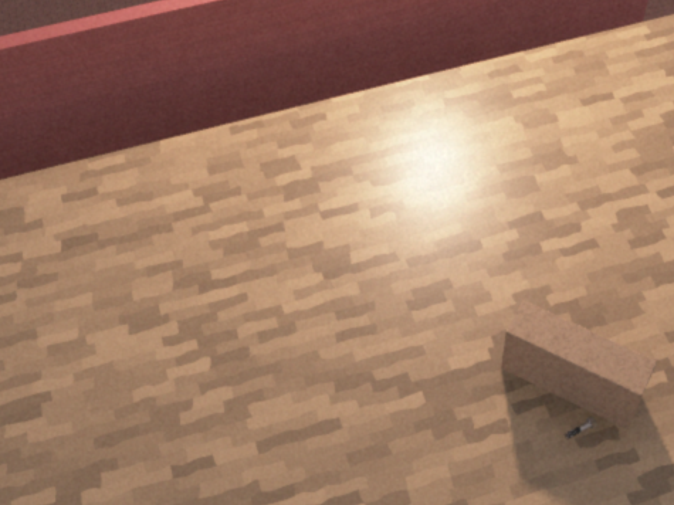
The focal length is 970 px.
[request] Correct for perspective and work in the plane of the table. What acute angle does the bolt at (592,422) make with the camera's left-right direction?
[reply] 27°
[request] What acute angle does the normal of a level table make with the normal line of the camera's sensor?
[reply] 32°
